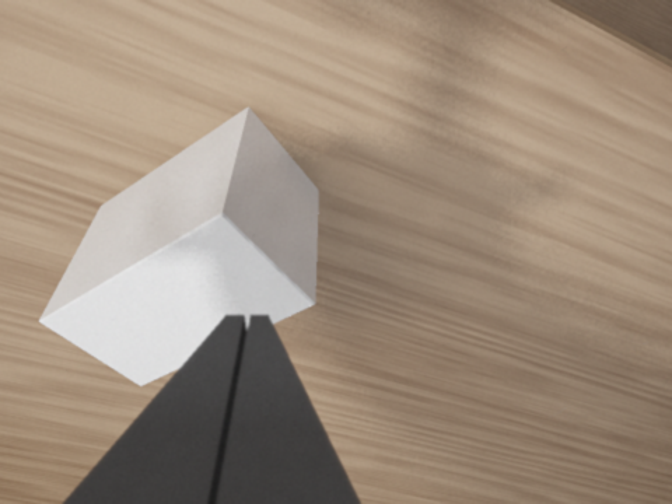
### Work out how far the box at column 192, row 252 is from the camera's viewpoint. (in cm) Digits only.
20

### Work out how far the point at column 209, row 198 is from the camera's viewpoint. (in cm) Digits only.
21

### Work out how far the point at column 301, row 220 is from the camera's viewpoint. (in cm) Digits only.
25

